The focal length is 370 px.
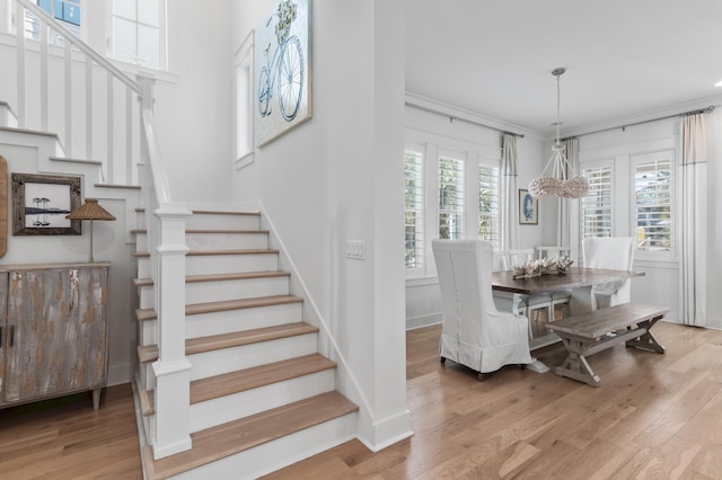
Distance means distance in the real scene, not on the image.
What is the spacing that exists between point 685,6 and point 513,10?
1.30 metres

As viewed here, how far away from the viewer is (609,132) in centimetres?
567

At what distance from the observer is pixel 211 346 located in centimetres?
217

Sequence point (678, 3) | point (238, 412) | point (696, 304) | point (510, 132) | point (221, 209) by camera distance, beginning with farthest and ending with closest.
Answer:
point (510, 132), point (696, 304), point (221, 209), point (678, 3), point (238, 412)

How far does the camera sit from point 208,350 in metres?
2.14

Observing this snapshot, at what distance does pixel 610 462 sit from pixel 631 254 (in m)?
3.40

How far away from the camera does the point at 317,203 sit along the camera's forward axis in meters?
2.60

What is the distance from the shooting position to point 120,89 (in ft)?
12.0

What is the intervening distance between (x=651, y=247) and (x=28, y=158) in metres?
7.01

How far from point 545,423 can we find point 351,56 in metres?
2.58

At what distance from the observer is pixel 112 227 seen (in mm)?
2850

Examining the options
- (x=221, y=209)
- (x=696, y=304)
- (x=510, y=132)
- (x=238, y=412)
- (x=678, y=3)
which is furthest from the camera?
(x=510, y=132)

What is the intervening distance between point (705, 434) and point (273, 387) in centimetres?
258

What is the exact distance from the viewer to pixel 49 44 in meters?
3.34

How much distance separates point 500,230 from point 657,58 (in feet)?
9.32

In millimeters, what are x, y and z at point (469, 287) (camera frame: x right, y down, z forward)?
(882, 389, 2980)

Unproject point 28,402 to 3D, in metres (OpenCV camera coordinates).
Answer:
(-2.10, 1.03, 2.33)

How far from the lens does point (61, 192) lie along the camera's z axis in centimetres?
263

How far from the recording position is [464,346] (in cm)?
313

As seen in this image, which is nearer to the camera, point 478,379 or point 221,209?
point 478,379

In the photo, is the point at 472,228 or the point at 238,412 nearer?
the point at 238,412

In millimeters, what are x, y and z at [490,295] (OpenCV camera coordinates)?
(1048, 453, 2982)

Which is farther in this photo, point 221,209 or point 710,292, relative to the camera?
point 710,292
